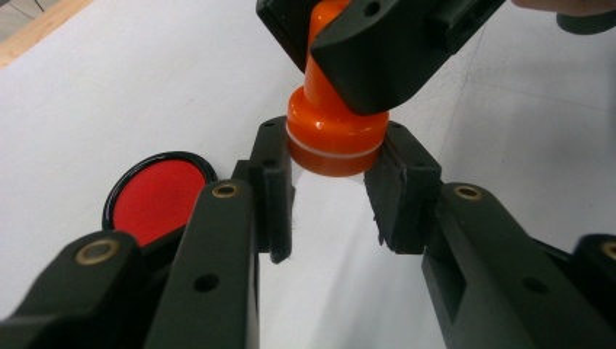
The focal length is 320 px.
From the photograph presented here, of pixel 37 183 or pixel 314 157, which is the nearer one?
pixel 314 157

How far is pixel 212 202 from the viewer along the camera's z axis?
6.9 cm

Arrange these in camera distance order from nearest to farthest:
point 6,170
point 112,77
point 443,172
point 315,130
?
point 315,130
point 443,172
point 6,170
point 112,77

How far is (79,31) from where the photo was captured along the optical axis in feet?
1.028

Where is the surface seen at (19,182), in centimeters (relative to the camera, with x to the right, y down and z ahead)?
(-20.1, 0.5, 21.8)

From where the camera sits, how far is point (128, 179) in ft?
0.622

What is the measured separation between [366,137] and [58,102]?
0.957 ft

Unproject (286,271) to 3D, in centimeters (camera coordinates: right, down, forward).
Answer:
(-1.1, 4.9, 16.1)

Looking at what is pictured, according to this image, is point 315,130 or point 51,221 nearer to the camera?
point 315,130

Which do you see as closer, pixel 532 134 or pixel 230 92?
pixel 532 134

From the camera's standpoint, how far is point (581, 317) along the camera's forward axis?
4.5 centimetres

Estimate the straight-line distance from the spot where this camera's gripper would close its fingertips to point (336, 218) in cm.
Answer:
7.2

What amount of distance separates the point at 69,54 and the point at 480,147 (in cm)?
35.7

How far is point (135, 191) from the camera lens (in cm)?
18.6

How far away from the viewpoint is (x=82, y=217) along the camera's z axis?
19.6 cm

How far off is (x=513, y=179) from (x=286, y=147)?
146 millimetres

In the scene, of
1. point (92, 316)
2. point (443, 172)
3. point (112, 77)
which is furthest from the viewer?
point (112, 77)

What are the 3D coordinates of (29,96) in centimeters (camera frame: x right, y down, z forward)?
(-23.9, -6.7, 26.8)

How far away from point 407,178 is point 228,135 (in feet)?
0.527

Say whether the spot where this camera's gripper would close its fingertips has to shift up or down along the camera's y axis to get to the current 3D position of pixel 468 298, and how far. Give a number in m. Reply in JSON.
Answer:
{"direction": "down", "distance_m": 0.028}

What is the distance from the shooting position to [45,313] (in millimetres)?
43

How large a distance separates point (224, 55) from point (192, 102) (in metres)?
0.053

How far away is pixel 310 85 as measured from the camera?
7.3cm

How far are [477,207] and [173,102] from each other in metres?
0.229

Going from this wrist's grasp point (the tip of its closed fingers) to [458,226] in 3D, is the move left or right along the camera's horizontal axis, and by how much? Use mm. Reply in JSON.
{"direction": "right", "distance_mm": 26}

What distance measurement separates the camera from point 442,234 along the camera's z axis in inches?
3.01

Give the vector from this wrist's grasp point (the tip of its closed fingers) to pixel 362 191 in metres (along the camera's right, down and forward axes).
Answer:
(0.026, 0.014, 0.072)
